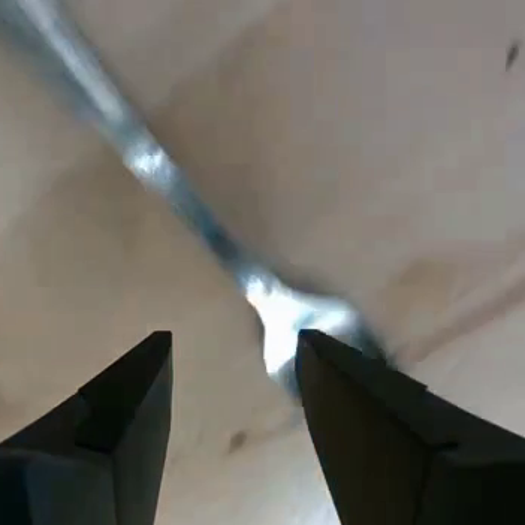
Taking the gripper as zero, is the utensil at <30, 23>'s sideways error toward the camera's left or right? Left
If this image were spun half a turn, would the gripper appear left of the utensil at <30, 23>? Yes
